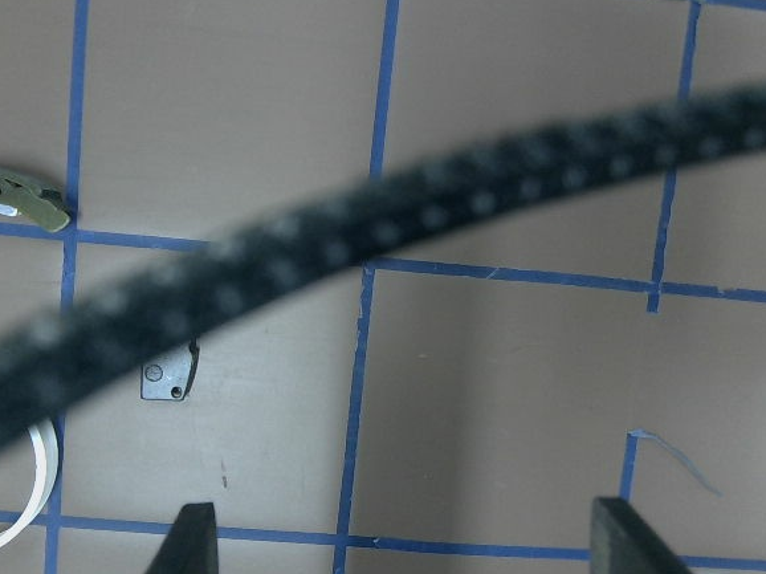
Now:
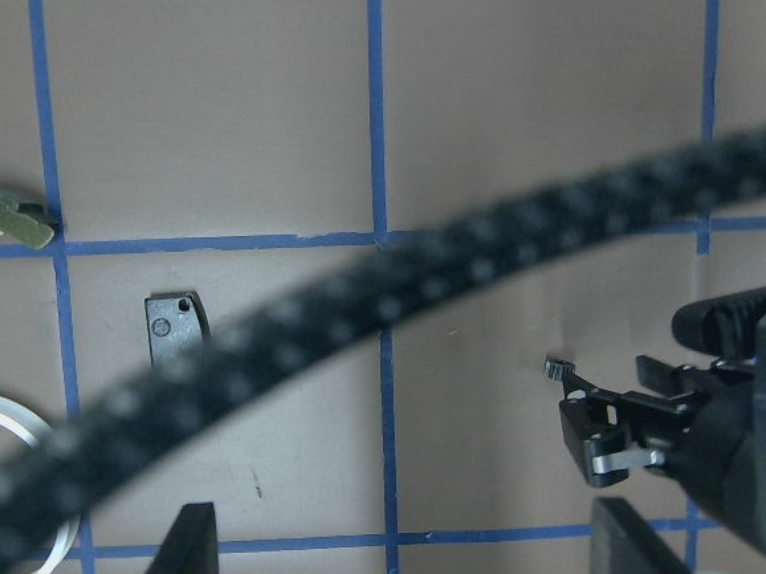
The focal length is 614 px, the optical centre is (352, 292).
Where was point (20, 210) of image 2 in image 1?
[42, 195]
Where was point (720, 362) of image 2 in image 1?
moved
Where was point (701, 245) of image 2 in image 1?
[651, 305]
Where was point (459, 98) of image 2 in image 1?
[451, 146]
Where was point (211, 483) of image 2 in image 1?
[181, 468]
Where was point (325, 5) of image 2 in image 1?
[342, 49]
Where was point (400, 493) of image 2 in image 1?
[356, 498]
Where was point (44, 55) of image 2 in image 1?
[82, 57]
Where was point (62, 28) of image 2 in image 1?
[103, 36]
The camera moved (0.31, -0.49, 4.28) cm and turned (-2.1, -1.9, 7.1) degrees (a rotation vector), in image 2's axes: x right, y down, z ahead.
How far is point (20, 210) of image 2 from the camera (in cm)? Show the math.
Match in image 1: (42, 195)
Lens distortion: small
With the camera's turn undone = (42, 195) rotated by (2.1, 1.9, -7.1) degrees = (55, 211)
Disparity in x = 55 - 20 = 35 px
Pixels from centre = 55 - 352 = -297 px
Depth = (focal length * move right - pixels from centre * move ahead) / disparity = (614 * 0.31 - (-297) * 4.28) / 35 = (190.34 - (-1271.16)) / 35 = 1461.5 / 35 = 41.8 cm
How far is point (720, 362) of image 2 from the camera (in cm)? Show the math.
Match in image 1: it moved, so can't triangulate
Depth by eye ~ 34.8 cm
